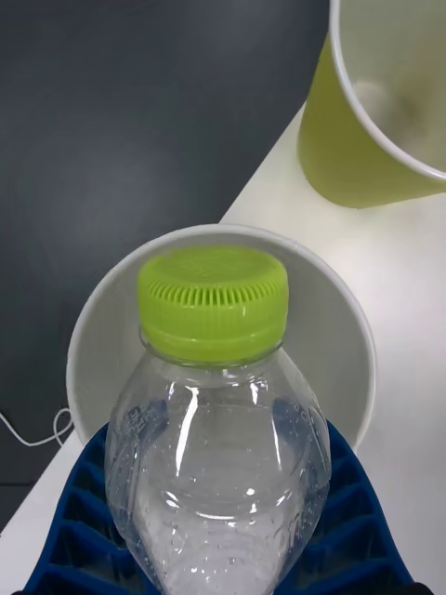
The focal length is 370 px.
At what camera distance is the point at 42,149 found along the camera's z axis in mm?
1172

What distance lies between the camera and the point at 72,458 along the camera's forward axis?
47.7 centimetres

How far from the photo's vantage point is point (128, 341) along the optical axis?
33.5 cm

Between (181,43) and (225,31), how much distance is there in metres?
0.13

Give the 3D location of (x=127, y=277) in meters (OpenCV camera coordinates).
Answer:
(-0.065, -0.015, 0.251)

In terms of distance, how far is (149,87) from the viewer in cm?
110.9

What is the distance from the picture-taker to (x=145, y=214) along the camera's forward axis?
1.16m

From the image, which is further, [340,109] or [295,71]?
[295,71]

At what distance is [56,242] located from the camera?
1204 millimetres

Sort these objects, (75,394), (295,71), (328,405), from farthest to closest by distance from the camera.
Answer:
(295,71)
(328,405)
(75,394)

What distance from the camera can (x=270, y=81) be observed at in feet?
3.50

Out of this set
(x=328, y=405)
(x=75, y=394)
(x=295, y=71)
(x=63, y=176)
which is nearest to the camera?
(x=75, y=394)

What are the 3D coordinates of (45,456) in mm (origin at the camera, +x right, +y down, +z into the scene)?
(-636, 570, 1312)

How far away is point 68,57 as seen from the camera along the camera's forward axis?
1.13 meters

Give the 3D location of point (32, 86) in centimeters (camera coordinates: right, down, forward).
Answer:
(-60.3, -67.5, 114.9)

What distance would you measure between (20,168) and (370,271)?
3.863 feet

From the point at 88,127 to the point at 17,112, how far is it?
24.6cm

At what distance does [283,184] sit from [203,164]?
0.73 m

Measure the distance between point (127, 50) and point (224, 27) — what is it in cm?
30.0

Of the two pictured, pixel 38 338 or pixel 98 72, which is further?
pixel 38 338

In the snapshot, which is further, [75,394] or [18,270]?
[18,270]

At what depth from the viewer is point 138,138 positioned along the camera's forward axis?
1.13m

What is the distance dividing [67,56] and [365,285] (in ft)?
3.92
